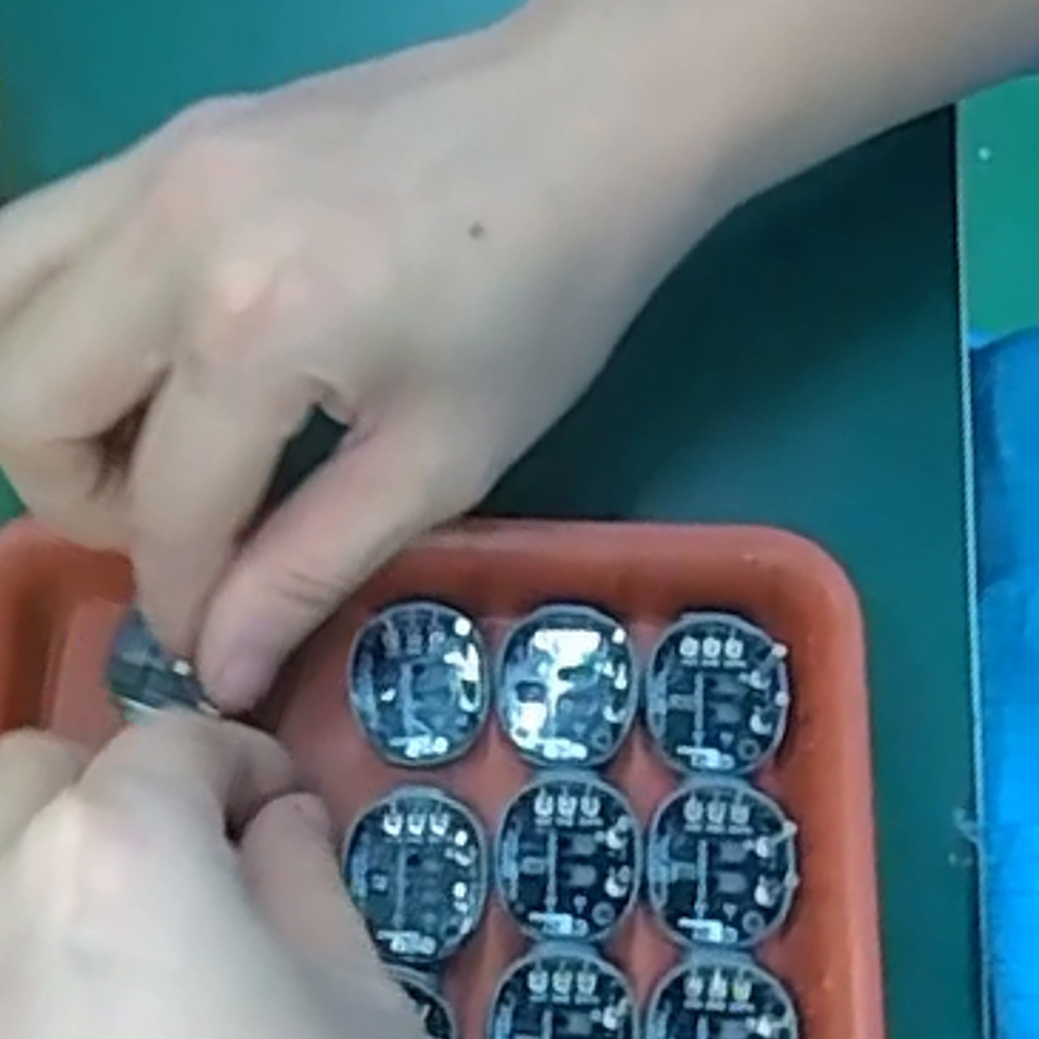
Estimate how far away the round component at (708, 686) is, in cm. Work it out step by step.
Edge pixels: (717, 612), (717, 776)
Real size ≈ 2.9 cm
Size in the image = 776 - 612 = 164 px
Focal length ≈ 1580 px
Distance = focal length × real size / size in the image = 1580 × 2.9 / 164 = 27.9 cm
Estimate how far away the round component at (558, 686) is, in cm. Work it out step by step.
Edge pixels: (566, 604), (566, 769)
Real size ≈ 2.9 cm
Size in the image = 769 - 604 = 165 px
Distance = focal length × real size / size in the image = 1580 × 2.9 / 165 = 27.8 cm
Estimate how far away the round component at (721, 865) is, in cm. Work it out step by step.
Edge pixels: (720, 778), (720, 950)
Real size ≈ 3.0 cm
Size in the image = 950 - 778 = 172 px
Distance = focal length × real size / size in the image = 1580 × 3.0 / 172 = 27.6 cm
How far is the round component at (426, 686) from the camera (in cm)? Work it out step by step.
Edge pixels: (418, 600), (418, 770)
Real size ≈ 3.0 cm
Size in the image = 770 - 600 = 170 px
Distance = focal length × real size / size in the image = 1580 × 3.0 / 170 = 27.9 cm
